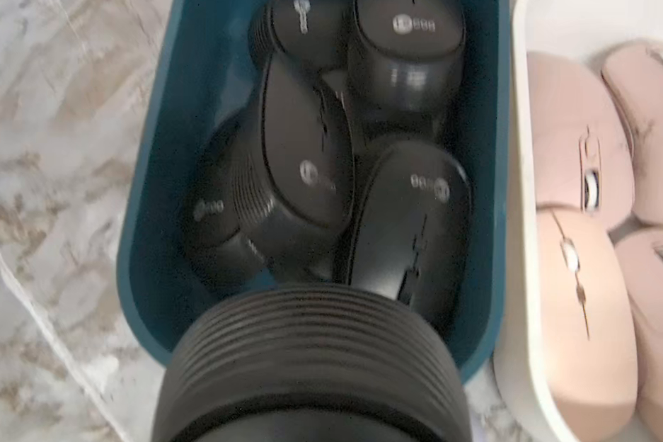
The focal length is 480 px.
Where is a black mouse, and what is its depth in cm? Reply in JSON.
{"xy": [404, 249], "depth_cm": 21.6}
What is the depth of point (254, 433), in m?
0.07
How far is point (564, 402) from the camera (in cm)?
22.8
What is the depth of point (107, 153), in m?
0.28
